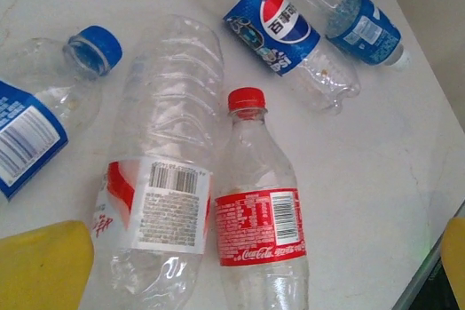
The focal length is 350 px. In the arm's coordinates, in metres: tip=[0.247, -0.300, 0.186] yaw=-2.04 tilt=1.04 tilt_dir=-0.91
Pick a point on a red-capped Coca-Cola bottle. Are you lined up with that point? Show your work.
Red-capped Coca-Cola bottle: pixel (261, 228)
Going straight down, the gripper lands at: (134, 255)
Gap right in the picture ~ 0.080 m
Gap up in the picture ~ 0.018 m
Picture right, in the arm's axes = (cos(yaw), sin(yaw)) = (cos(-2.04), sin(-2.04)) = (-0.452, -0.892)
Picture up, in the arm's axes = (-sin(yaw), cos(yaw)) = (0.892, -0.452)
Move = gap right * picture right + gap up * picture up = 0.080 * (-0.452, -0.892) + 0.018 * (0.892, -0.452) = (-0.020, -0.079) m
New position = tip + move = (0.247, -0.300) + (-0.020, -0.079) = (0.227, -0.379) m
Length of the move = sqrt((-0.020)**2 + (-0.079)**2) = 0.081 m
Lined up (within 0.02 m)? 0.081 >= 0.02, so no
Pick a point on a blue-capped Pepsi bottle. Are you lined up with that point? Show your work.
Blue-capped Pepsi bottle: pixel (264, 24)
Going straight down, the gripper lands at: (134, 255)
Gap right in the picture ~ 0.087 m
Gap up in the picture ~ 0.190 m
Picture right, in the arm's axes = (cos(yaw), sin(yaw)) = (cos(-2.04), sin(-2.04)) = (-0.452, -0.892)
Picture up, in the arm's axes = (-sin(yaw), cos(yaw)) = (0.892, -0.452)
Move = gap right * picture right + gap up * picture up = 0.087 * (-0.452, -0.892) + 0.190 * (0.892, -0.452) = (0.130, -0.163) m
New position = tip + move = (0.247, -0.300) + (0.130, -0.163) = (0.377, -0.463) m
Length of the move = sqrt(0.130**2 + (-0.163)**2) = 0.208 m
Lined up (within 0.02 m)? 0.208 >= 0.02, so no
